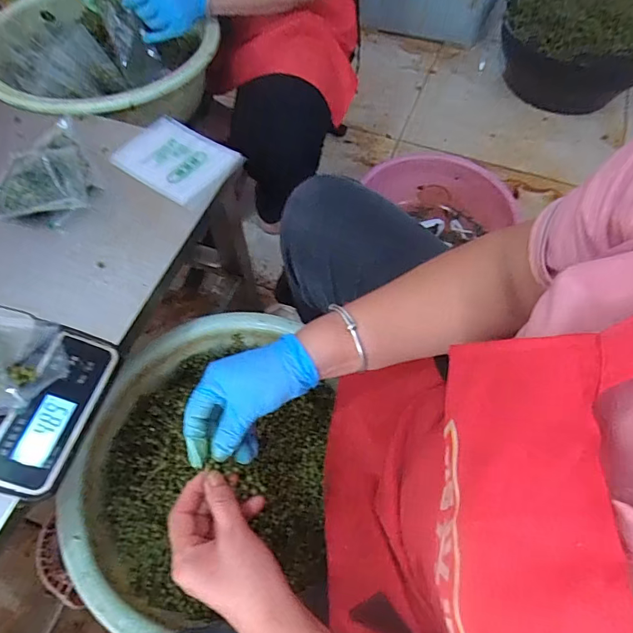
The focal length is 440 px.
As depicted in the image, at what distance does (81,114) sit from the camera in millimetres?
629

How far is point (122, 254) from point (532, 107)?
1.363m

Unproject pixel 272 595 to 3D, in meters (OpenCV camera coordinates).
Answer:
(-0.031, 0.197, 0.314)

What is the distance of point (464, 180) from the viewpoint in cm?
108.5

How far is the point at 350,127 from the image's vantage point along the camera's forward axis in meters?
1.284

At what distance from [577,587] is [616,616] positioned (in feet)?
0.053

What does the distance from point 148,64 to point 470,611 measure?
854 mm

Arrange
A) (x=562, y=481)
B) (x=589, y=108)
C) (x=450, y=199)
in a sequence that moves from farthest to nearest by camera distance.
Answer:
(x=589, y=108), (x=450, y=199), (x=562, y=481)

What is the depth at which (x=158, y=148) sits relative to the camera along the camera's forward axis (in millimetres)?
604

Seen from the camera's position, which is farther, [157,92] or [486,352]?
[157,92]

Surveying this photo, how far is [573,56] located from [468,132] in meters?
0.320

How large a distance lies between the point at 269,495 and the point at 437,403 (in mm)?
227

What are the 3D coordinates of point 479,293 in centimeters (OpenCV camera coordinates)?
(13.7, -1.9, 37.6)

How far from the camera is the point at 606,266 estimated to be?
0.738ft

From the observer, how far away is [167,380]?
61.3 cm

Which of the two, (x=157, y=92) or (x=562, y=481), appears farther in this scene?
(x=157, y=92)

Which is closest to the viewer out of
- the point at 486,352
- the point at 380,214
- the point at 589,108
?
the point at 486,352

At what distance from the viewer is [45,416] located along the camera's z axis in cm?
40.9

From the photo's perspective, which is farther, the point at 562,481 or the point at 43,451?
the point at 43,451

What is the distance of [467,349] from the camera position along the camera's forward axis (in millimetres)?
290

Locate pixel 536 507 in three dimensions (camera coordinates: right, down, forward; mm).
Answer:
(103, 90, 209)

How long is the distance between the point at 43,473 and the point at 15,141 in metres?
0.467

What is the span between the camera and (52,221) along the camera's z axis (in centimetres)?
54.8
